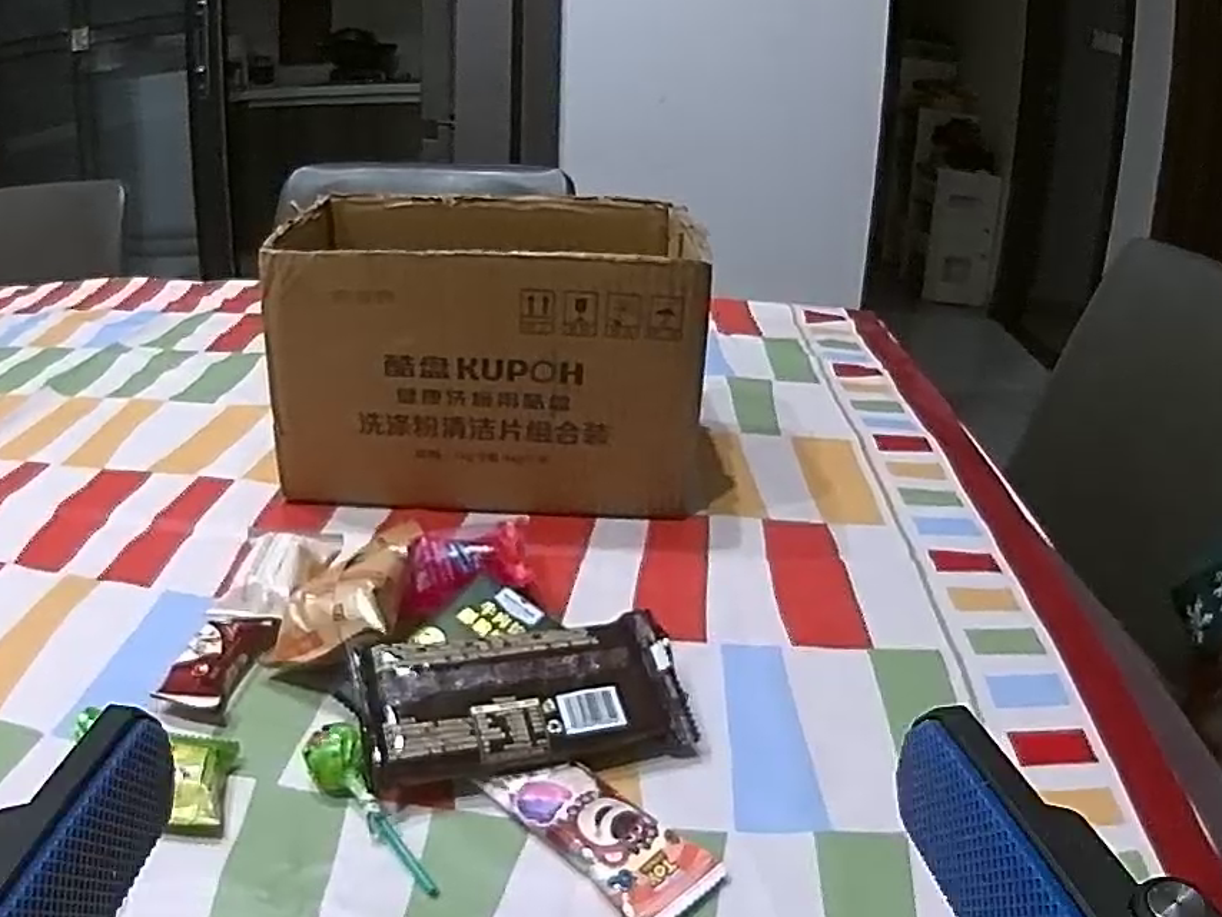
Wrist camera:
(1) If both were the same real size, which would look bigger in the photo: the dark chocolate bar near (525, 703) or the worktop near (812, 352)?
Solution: The dark chocolate bar
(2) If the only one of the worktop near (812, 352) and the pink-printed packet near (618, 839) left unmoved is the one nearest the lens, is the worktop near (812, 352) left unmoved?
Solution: No
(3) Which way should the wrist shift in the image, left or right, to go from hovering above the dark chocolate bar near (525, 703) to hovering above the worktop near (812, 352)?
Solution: Right
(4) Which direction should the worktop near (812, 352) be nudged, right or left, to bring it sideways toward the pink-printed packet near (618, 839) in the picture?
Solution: Left
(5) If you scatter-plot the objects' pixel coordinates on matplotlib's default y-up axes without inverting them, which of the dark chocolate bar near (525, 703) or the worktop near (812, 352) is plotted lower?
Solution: The worktop
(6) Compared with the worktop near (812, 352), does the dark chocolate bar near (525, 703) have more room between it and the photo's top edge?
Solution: Yes
